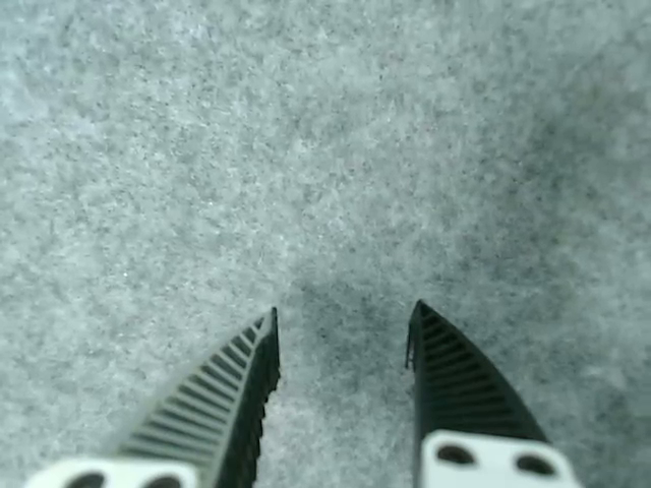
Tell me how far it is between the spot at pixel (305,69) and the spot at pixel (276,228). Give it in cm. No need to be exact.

Best guess: 5 cm.

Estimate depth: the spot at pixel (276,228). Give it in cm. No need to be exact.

Around 14 cm.

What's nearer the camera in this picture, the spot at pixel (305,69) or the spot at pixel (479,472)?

Pretty sure it's the spot at pixel (479,472).

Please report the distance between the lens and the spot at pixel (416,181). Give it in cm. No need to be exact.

Maybe 13 cm.

